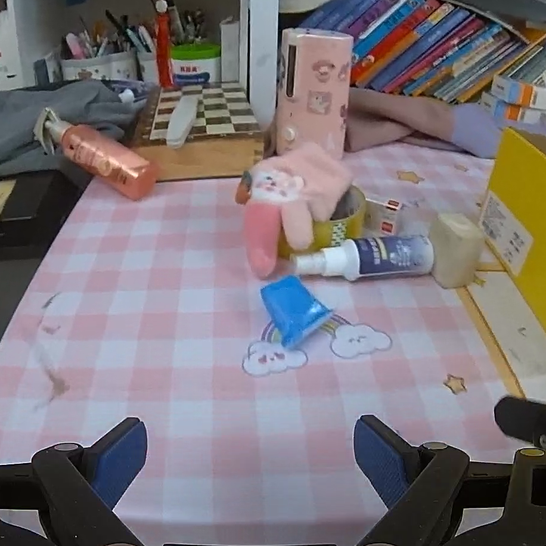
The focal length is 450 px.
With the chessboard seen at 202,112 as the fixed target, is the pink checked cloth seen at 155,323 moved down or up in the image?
up

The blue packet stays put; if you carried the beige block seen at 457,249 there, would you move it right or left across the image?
left

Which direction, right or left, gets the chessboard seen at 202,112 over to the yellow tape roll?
right

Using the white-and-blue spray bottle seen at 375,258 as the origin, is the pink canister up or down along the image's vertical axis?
up

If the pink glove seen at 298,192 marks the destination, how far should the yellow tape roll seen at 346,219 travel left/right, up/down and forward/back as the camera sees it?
left: 3.6 cm; up: 2.5 cm; forward: 1.5 cm

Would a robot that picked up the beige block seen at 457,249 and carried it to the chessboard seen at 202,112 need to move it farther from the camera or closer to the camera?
farther

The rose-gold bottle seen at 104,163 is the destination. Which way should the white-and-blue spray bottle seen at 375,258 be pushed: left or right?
left

